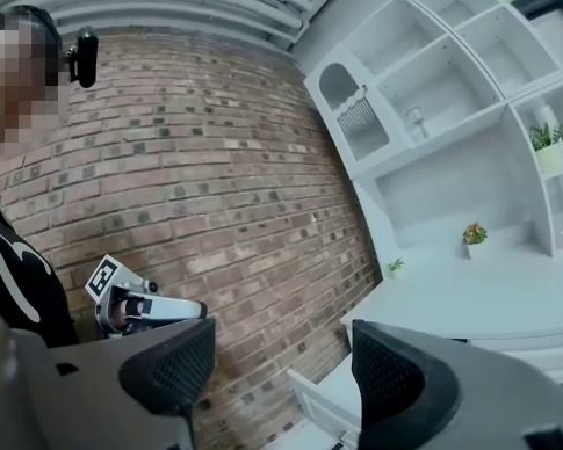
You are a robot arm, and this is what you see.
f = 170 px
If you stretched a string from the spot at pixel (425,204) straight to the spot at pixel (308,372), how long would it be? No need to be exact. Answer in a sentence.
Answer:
It's about 0.97 m.
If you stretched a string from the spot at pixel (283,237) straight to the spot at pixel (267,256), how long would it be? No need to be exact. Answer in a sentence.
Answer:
It's about 0.10 m.
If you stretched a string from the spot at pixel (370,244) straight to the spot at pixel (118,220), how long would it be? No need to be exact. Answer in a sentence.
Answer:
It's about 1.17 m.
